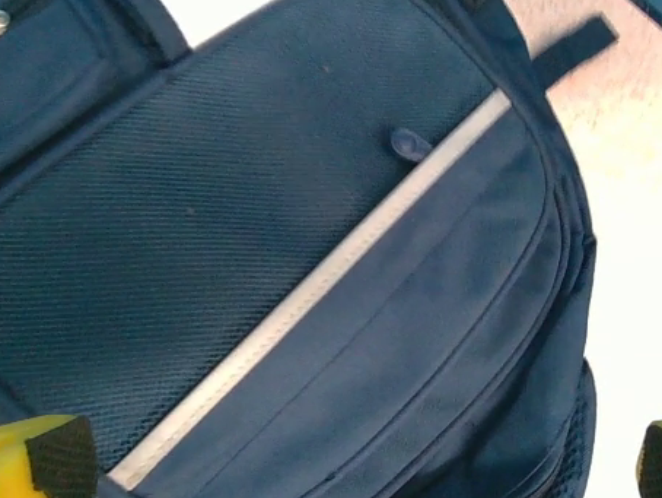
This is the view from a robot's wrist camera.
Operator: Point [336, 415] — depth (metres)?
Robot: That's 0.221 metres.
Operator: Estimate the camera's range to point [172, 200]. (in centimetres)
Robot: Depth: 22.0 centimetres.
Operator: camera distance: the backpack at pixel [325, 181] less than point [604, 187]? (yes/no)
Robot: yes
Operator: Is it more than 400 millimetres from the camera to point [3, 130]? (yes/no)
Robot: no
